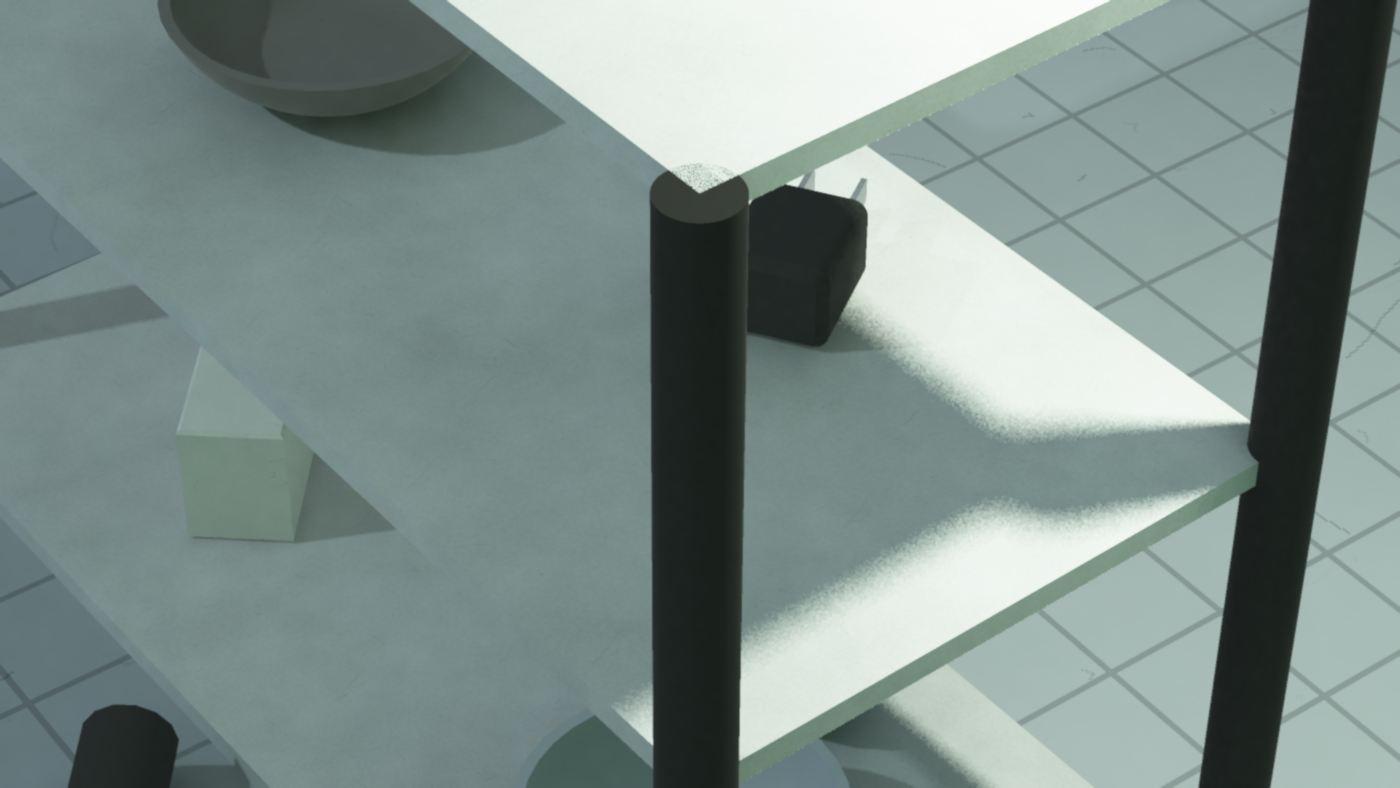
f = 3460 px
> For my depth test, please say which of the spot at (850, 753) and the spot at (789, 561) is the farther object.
The spot at (850, 753).
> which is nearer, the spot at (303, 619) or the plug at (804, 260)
The plug at (804, 260).
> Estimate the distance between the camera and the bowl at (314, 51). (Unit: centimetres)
85.9 cm.
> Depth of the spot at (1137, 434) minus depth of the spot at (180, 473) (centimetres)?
-20.6 cm.
